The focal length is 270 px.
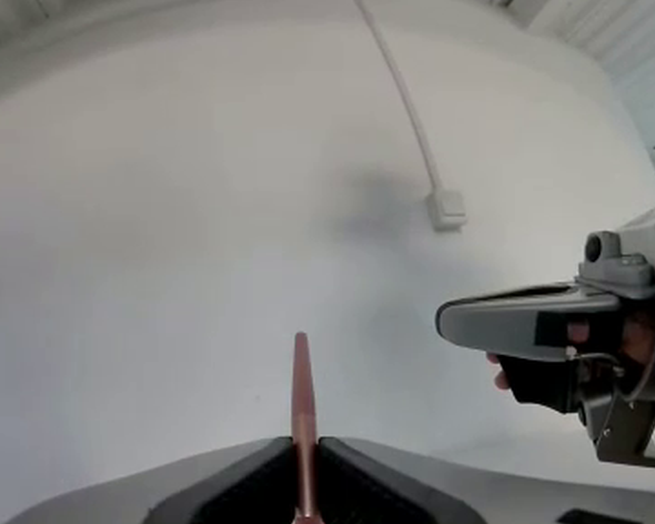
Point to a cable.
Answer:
(446, 211)

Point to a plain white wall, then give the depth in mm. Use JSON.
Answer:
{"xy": [91, 293], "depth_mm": 488}

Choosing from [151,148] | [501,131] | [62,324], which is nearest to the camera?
[62,324]

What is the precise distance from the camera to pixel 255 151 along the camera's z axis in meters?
0.624

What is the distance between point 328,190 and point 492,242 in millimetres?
450

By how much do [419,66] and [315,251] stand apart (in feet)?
2.358

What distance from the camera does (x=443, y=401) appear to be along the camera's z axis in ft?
1.866

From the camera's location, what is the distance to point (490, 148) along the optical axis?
76.4 centimetres

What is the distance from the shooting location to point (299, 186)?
622 millimetres

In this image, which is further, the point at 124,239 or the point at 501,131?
the point at 501,131

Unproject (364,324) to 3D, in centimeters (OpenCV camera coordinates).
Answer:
(8.1, 13.4, 57.7)

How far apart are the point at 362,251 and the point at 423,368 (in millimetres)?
297

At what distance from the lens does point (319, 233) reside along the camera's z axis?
0.604m

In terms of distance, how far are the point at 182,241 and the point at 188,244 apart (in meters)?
0.016

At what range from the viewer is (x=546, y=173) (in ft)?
2.626

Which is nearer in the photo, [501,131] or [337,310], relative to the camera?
[337,310]

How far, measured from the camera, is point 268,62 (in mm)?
697

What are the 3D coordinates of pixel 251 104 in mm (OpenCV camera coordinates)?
(-185, -406, 654)

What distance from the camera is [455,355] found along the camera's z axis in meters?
0.598

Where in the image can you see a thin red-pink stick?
(302, 393)
